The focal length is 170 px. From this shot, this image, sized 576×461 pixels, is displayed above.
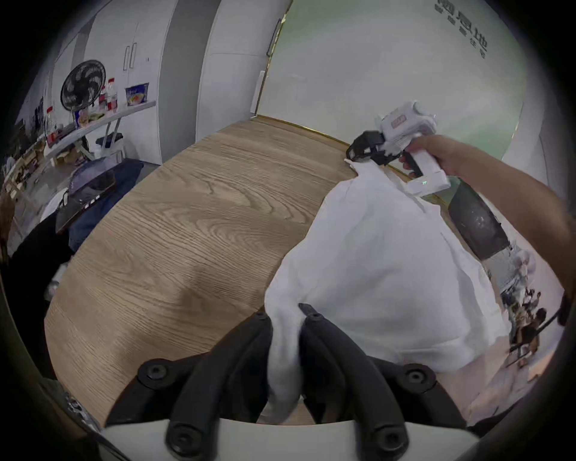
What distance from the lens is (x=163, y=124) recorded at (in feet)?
3.393

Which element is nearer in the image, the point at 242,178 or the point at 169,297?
the point at 169,297

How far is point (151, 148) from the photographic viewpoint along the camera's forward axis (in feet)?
3.792

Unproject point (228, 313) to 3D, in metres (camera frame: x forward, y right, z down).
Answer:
(0.107, -0.042, 0.058)

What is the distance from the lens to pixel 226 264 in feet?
0.429

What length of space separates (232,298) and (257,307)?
2.0cm

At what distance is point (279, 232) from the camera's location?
0.170 metres

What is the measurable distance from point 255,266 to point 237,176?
13.2 cm

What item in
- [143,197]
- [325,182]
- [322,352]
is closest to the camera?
[322,352]

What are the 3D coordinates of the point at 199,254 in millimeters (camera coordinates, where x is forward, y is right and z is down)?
(128, -73, 19)

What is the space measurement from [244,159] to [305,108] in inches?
14.34

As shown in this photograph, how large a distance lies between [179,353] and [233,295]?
0.193ft

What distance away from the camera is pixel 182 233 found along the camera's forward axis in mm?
135

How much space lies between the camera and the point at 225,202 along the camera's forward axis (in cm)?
17.6

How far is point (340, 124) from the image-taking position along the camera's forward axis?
1.554 feet

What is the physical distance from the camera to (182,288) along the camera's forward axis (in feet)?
0.348

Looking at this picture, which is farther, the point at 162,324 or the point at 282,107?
the point at 282,107

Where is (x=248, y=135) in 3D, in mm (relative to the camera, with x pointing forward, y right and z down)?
(323, -84, -205)

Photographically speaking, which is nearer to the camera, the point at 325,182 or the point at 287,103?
the point at 325,182

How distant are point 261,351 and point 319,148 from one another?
42.6 cm

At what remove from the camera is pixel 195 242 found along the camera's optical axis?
13.4cm

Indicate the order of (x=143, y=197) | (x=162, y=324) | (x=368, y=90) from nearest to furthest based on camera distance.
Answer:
1. (x=162, y=324)
2. (x=143, y=197)
3. (x=368, y=90)

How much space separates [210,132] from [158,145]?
0.674 m
